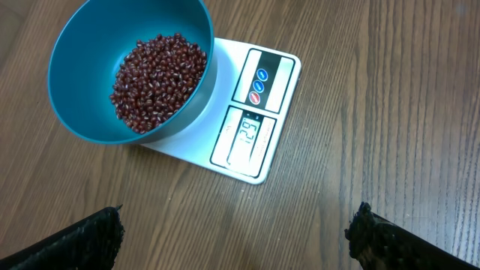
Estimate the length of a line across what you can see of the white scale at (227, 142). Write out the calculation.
Real span: about 15.1 cm
Edges: (203, 167), (244, 43)
Span in the image = sqrt((244 - 203)^2 + (167 - 43)^2) = 131 px
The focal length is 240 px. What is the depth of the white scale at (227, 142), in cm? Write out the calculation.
Distance = focal length * real span / span in the image = 240 * 15.1 / 131 = 27.7 cm
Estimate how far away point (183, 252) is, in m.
0.266
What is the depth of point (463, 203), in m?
0.223
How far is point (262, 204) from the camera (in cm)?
26.0
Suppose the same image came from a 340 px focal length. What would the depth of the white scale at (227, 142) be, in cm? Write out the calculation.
Distance = focal length * real span / span in the image = 340 * 15.1 / 131 = 39.2 cm
